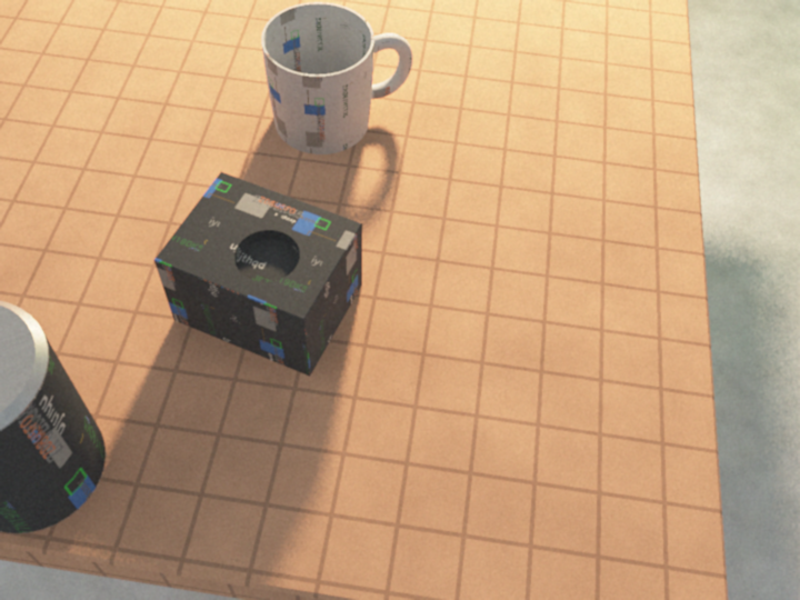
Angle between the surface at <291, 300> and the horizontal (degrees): 0°
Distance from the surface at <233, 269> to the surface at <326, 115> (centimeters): 14.8 centimeters
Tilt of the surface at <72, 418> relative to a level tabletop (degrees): 90°
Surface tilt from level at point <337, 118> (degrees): 88°
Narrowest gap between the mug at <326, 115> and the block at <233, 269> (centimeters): 8.1 centimeters
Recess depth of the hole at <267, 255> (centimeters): 0.8 centimeters
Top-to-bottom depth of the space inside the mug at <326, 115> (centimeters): 6.7 centimeters
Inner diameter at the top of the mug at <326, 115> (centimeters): 6.9 centimeters
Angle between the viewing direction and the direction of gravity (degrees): 34°
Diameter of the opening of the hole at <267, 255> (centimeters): 3.5 centimeters
